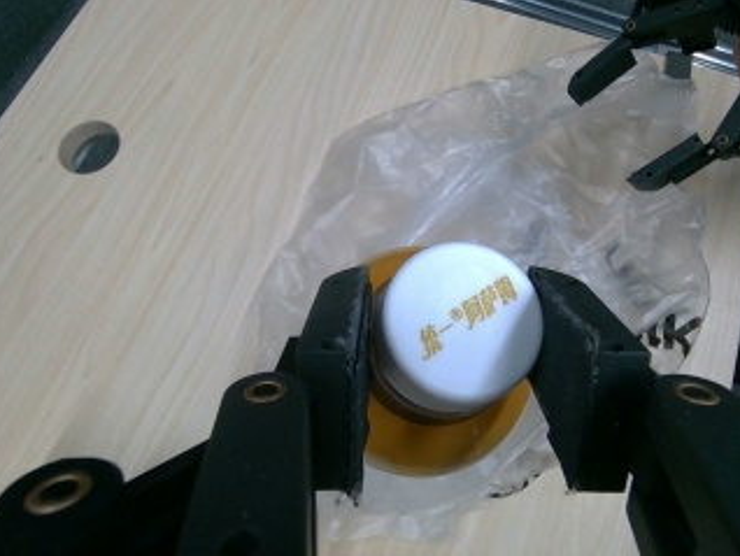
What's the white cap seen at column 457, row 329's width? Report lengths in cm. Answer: 3.0
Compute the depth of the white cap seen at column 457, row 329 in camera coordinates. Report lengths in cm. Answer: 9.0
